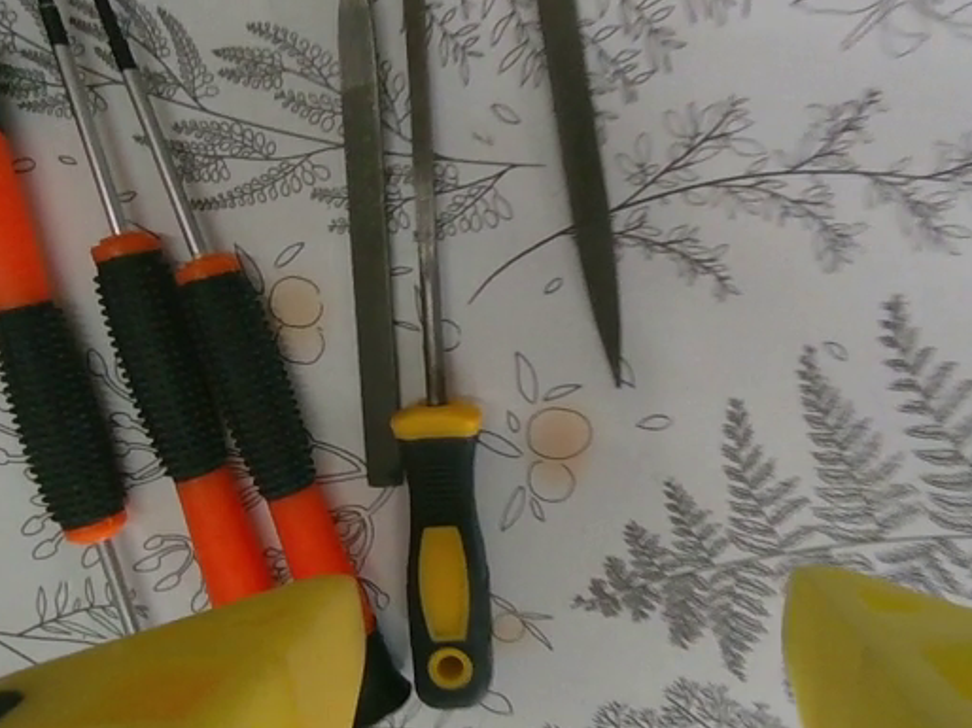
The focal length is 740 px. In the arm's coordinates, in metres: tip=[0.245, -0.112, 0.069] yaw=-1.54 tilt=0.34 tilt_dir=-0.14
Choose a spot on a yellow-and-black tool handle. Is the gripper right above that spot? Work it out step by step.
Yellow-and-black tool handle: pixel (437, 435)
Spot straight below the gripper: (555, 475)
Gap right in the picture ~ -0.022 m
Gap up in the picture ~ 0.012 m
Picture right, in the arm's axes = (cos(yaw), sin(yaw)) = (cos(-1.54), sin(-1.54)) = (0.031, -1.000)
Picture up, in the arm's axes = (-sin(yaw), cos(yaw)) = (1.000, 0.031)
Move = gap right * picture right + gap up * picture up = -0.022 * (0.031, -1.000) + 0.012 * (1.000, 0.031) = (0.011, 0.022) m
Goal = tip + move = (0.245, -0.112) + (0.011, 0.022) = (0.256, -0.090) m
Length of the move = sqrt(0.011**2 + 0.022**2) = 0.025 m
Lined up (within 0.02 m)? 0.025 >= 0.02, so no
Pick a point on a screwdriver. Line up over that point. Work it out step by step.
Screwdriver: pixel (44, 373)
Spot straight below the gripper: (555, 475)
Gap right in the picture ~ -0.093 m
Gap up in the picture ~ 0.025 m
Picture right, in the arm's axes = (cos(yaw), sin(yaw)) = (cos(-1.54), sin(-1.54)) = (0.031, -1.000)
Picture up, in the arm's axes = (-sin(yaw), cos(yaw)) = (1.000, 0.031)
Move = gap right * picture right + gap up * picture up = -0.093 * (0.031, -1.000) + 0.025 * (1.000, 0.031) = (0.022, 0.094) m
Goal = tip + move = (0.245, -0.112) + (0.022, 0.094) = (0.267, -0.018) m
Length of the move = sqrt(0.022**2 + 0.094**2) = 0.097 m
Lined up already (within 0.02 m)? 0.097 >= 0.02, so no
